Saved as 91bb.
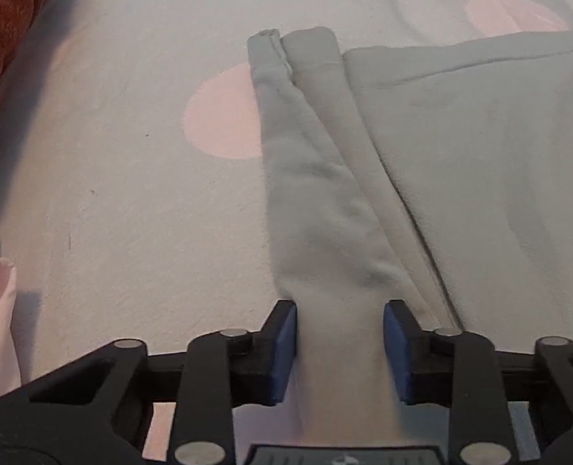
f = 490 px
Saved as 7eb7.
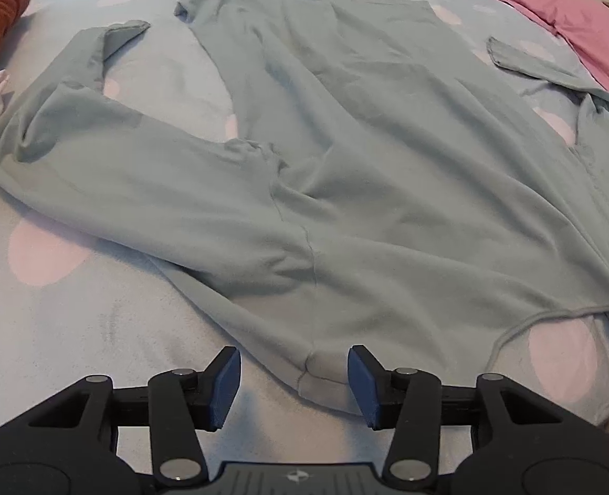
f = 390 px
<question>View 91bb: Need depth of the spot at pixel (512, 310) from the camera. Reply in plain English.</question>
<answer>It's roughly 16.6 centimetres from the lens.</answer>
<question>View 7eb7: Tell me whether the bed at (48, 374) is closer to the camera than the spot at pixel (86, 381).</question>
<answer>No</answer>
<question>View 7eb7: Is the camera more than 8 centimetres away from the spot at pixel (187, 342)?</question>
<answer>Yes</answer>
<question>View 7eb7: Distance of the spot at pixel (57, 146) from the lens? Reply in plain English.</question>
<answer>Maybe 26.5 centimetres.</answer>
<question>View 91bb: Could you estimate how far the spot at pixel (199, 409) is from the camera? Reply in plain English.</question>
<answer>I'd say 7.6 centimetres.</answer>
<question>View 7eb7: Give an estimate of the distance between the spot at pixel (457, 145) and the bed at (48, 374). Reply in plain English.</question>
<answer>My estimate is 34.9 centimetres.</answer>
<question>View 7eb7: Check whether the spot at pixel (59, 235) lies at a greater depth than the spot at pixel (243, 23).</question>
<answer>No</answer>
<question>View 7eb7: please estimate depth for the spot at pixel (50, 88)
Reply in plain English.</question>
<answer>That's 26.3 centimetres.</answer>
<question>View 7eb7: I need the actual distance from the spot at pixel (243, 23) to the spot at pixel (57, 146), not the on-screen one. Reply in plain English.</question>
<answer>My estimate is 25.9 centimetres.</answer>
